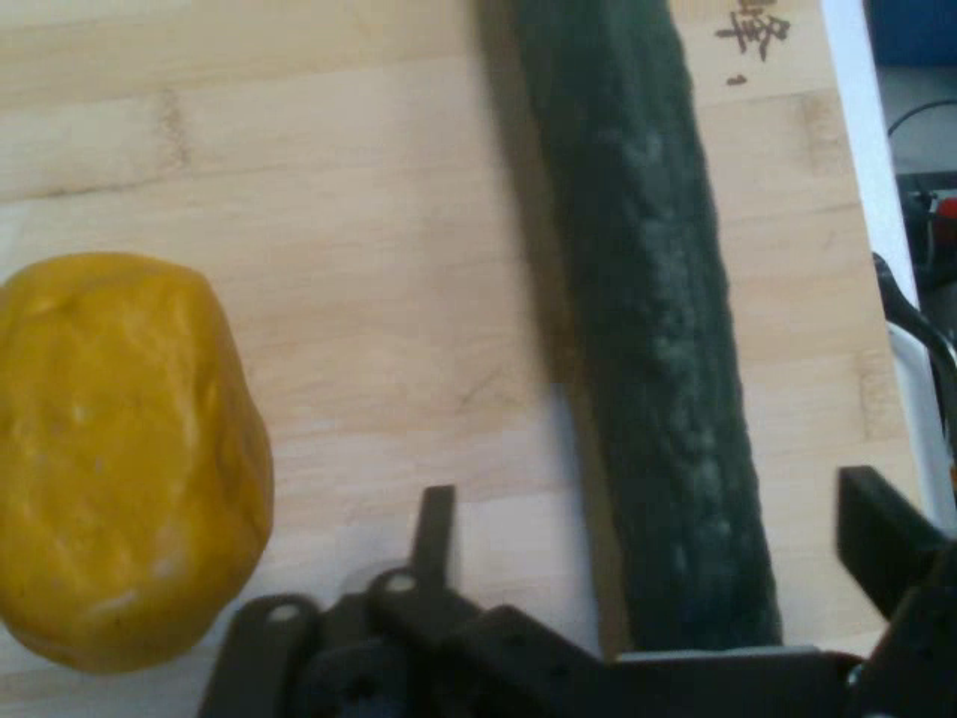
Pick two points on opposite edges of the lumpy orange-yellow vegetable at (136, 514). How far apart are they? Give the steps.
Actual size ~ 8.9 cm
Opposite edges: (136, 256), (136, 667)
Size in pixels = 667 - 256 = 411 px
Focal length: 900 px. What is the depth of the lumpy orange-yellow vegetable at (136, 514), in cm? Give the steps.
Distance from the camera = focal length * actual size / size in pixels = 900 * 8.9 / 411 = 19.5 cm
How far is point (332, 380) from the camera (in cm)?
23.8
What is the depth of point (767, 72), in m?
0.256
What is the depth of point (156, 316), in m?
0.192
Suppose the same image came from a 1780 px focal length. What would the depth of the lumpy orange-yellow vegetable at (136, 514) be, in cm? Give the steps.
Distance from the camera = focal length * actual size / size in pixels = 1780 * 8.9 / 411 = 38.5 cm
